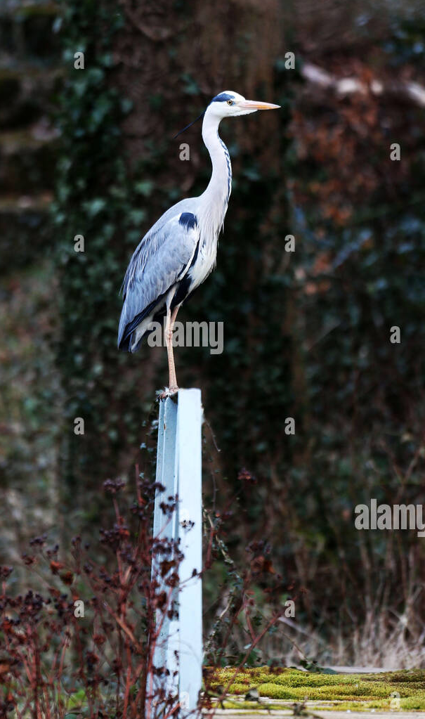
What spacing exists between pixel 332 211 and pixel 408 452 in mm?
3633

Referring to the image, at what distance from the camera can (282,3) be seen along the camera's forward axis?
293 inches

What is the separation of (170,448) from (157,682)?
2.94 feet

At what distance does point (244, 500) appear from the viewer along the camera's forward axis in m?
7.00

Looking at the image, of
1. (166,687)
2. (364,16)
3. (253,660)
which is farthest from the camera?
(364,16)

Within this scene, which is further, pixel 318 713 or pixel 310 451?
pixel 310 451

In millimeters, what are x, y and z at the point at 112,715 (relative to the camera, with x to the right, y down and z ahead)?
(-437, 1548, 4528)

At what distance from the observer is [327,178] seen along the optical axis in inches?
446

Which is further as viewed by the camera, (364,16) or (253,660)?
(364,16)

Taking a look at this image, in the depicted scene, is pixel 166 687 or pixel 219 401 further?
pixel 219 401

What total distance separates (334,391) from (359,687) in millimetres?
5523

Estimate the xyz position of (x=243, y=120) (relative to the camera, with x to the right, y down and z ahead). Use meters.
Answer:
(0.21, -1.63, 7.15)

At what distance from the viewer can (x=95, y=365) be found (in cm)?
700

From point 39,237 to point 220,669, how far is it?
10892mm

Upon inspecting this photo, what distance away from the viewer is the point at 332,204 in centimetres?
1144

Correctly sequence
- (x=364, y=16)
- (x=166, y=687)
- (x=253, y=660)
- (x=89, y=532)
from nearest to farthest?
(x=166, y=687)
(x=253, y=660)
(x=89, y=532)
(x=364, y=16)

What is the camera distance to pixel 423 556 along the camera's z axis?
6.66 metres

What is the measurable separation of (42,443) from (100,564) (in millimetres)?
3465

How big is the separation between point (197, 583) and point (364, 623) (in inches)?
130

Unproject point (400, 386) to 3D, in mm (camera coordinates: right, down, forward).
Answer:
(1677, 245, 9389)

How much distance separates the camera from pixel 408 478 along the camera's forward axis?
21.3 ft

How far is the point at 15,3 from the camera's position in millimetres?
16395

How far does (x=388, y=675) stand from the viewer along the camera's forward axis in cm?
487
